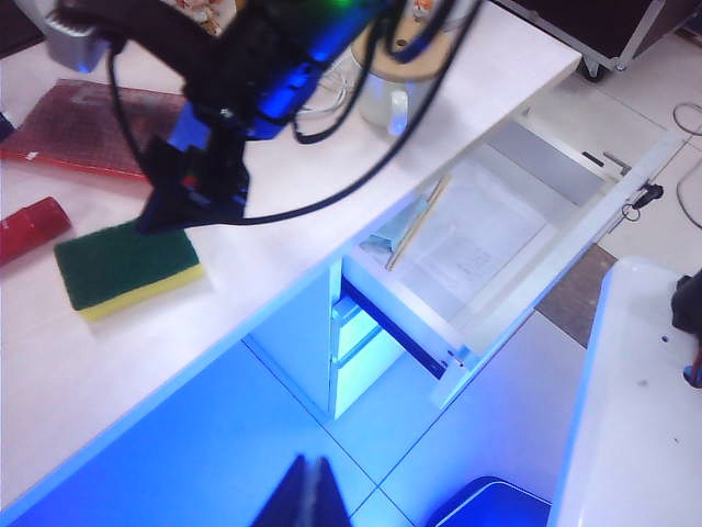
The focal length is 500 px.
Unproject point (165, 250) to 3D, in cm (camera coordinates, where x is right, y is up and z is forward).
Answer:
(-16.6, 1.2, 42.5)

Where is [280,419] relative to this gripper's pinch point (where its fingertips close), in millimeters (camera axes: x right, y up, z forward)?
(-179, -325, 1074)

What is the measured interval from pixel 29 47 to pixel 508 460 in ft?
3.860

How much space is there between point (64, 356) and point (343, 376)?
0.570 meters

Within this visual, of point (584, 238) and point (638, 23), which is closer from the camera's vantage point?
point (584, 238)

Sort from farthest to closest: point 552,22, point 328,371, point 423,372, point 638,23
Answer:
point 552,22 → point 638,23 → point 423,372 → point 328,371

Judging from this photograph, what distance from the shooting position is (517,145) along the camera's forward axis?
0.735 m

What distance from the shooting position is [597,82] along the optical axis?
6.443 ft

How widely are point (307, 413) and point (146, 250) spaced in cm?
84.3

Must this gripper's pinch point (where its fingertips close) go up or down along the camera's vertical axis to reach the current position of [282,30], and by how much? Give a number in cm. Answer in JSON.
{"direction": "up", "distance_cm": 16.0}

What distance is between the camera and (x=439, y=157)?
546mm

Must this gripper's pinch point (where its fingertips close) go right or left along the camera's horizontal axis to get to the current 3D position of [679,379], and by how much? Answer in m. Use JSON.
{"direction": "right", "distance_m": 0.292}

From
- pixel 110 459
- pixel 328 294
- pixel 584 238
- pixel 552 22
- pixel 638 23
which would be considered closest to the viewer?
pixel 584 238

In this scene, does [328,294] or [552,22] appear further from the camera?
[552,22]

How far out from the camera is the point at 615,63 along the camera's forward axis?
1.751 metres

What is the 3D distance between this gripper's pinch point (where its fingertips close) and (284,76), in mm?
234

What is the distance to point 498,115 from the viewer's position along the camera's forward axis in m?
0.587

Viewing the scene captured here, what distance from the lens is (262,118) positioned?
29.6 centimetres

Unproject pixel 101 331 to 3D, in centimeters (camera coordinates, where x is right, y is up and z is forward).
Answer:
(-21.5, -5.5, 41.5)

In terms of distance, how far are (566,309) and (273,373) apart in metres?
0.826

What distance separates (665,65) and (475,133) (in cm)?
198.3

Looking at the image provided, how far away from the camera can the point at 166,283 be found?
0.424 metres

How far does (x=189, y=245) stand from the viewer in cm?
43.1

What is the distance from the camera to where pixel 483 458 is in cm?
116.2

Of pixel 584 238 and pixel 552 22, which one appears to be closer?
pixel 584 238

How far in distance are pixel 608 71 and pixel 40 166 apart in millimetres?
2106

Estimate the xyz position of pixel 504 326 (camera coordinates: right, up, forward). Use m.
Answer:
(0.142, -0.061, 0.494)
